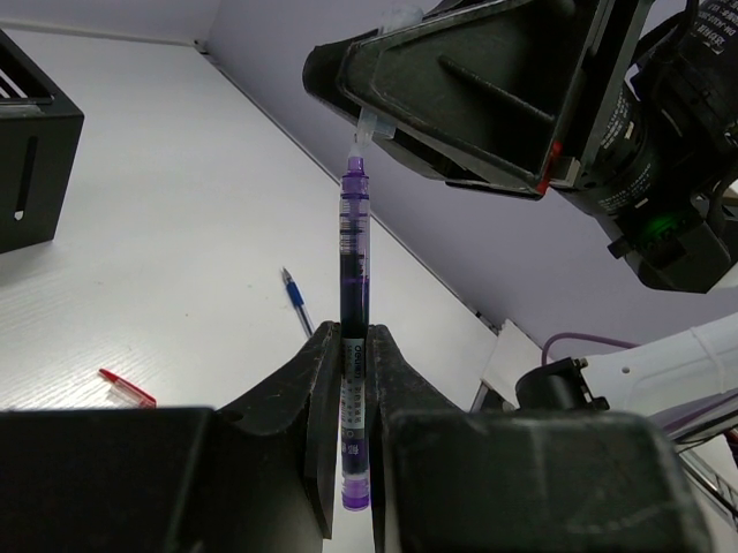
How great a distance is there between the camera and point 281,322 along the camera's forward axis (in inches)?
18.42

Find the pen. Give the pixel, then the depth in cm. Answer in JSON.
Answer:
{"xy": [353, 288], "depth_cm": 14.1}

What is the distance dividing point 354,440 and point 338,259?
0.562 meters

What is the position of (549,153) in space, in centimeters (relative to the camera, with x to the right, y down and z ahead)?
(6.1, -4.4, 15.5)

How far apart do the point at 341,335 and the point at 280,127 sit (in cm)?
69.2

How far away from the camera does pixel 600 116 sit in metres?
0.161

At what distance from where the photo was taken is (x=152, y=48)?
67.8 cm

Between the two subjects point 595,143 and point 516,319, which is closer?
point 595,143

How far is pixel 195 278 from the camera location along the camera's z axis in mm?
439

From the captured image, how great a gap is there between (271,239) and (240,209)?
0.178 ft

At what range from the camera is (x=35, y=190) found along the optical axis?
0.321 metres

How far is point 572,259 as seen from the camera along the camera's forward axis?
69.1 centimetres

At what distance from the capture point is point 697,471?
812 millimetres

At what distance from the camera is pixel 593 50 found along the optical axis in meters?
0.156

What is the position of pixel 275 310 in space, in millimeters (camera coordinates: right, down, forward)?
(-102, 29, 474)

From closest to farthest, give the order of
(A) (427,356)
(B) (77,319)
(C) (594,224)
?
1. (B) (77,319)
2. (A) (427,356)
3. (C) (594,224)

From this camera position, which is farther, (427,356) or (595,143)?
(427,356)

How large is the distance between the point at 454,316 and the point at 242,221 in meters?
0.338
